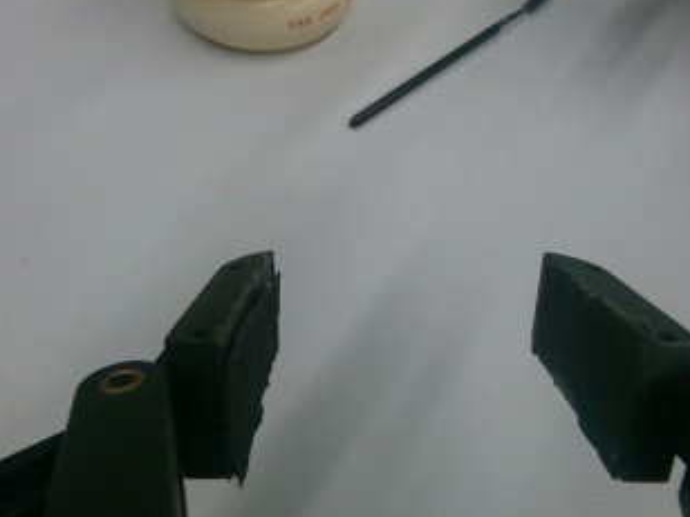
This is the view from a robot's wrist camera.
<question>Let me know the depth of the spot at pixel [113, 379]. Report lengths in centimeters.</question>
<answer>6.9 centimeters.</answer>
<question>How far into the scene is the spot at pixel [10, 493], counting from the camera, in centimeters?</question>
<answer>6.3 centimeters.</answer>
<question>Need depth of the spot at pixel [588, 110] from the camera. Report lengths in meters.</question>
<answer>0.250 meters.</answer>
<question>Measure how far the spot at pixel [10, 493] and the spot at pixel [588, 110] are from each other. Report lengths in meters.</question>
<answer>0.275 meters.</answer>
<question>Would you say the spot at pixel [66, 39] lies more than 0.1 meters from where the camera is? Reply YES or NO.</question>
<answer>YES.</answer>
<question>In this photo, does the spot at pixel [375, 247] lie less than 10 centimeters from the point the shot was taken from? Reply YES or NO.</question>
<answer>NO.</answer>
